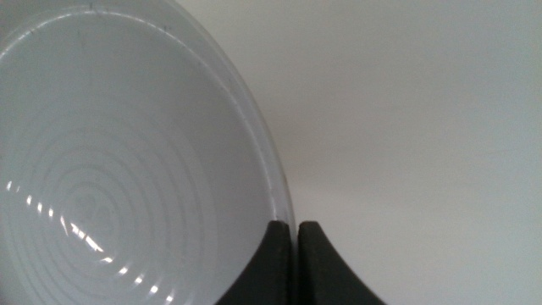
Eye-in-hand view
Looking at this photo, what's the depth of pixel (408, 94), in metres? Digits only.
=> 0.227
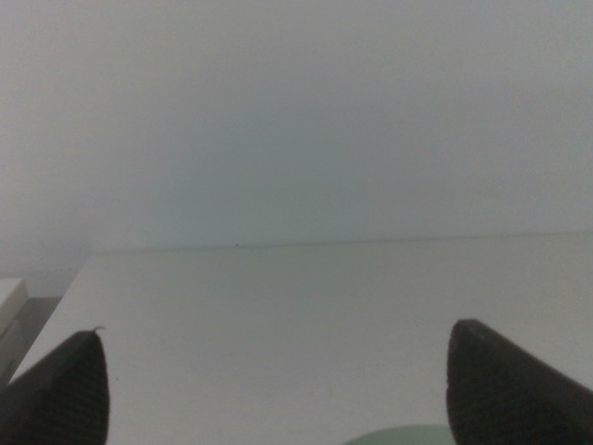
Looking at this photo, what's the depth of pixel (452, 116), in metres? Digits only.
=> 0.611
